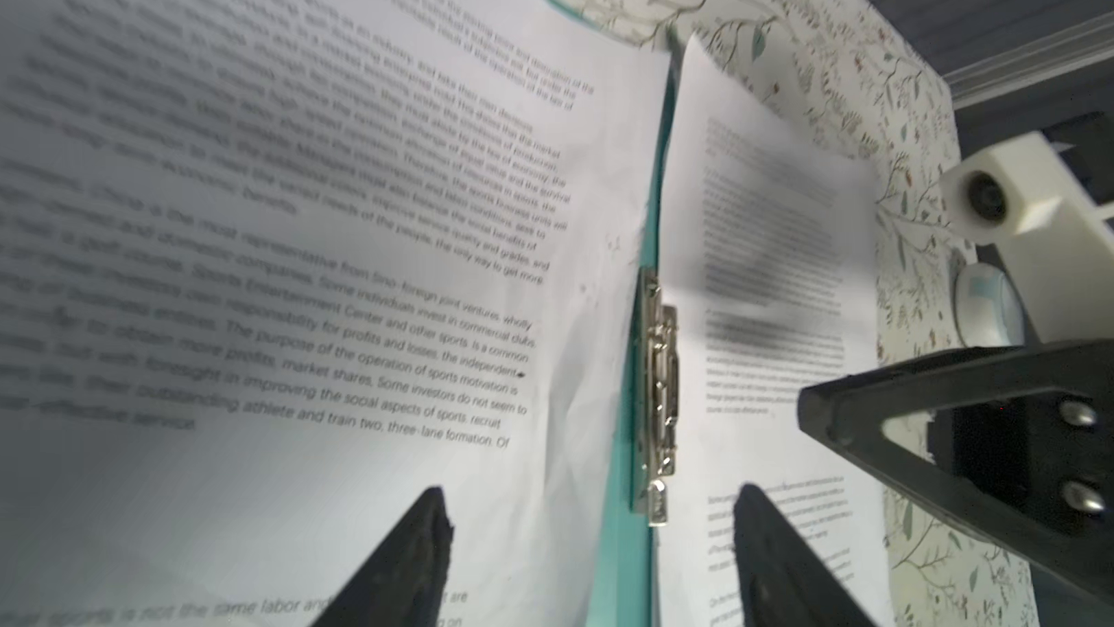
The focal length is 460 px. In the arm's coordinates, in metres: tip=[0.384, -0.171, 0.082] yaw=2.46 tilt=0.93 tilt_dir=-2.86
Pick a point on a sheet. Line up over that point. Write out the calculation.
Sheet: pixel (293, 161)
Spot straight below the gripper: (449, 465)
Offset right in the picture ≈ -0.055 m
Offset up in the picture ≈ 0.083 m
Picture right, in the arm's axes = (cos(yaw), sin(yaw)) = (cos(2.46), sin(2.46)) = (-0.777, 0.630)
Picture up, in the arm's axes = (-sin(yaw), cos(yaw)) = (-0.630, -0.777)
Move = offset right × picture right + offset up × picture up = -0.055 × (-0.777, 0.630) + 0.083 × (-0.630, -0.777) = (-0.010, -0.099) m
Target = tip + move = (0.384, -0.171) + (-0.010, -0.099) = (0.374, -0.270) m
Length of the move = √((-0.010)² + (-0.099)²) = 0.100 m
Already lined up (within 0.02 m)? 0.100 ≥ 0.02, so no
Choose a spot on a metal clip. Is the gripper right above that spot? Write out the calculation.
Metal clip: pixel (659, 364)
Spot straight below the gripper: (449, 465)
Offset right in the picture ≈ 0.091 m
Offset up in the picture ≈ 0.031 m
Picture right, in the arm's axes = (cos(yaw), sin(yaw)) = (cos(2.46), sin(2.46)) = (-0.777, 0.630)
Picture up, in the arm's axes = (-sin(yaw), cos(yaw)) = (-0.630, -0.777)
Move = offset right × picture right + offset up × picture up = 0.091 × (-0.777, 0.630) + 0.031 × (-0.630, -0.777) = (-0.090, 0.033) m
Target = tip + move = (0.384, -0.171) + (-0.090, 0.033) = (0.294, -0.138) m
Length of the move = √((-0.090)² + 0.033²) = 0.096 m
Lined up (within 0.02 m)? 0.096 ≥ 0.02, so no
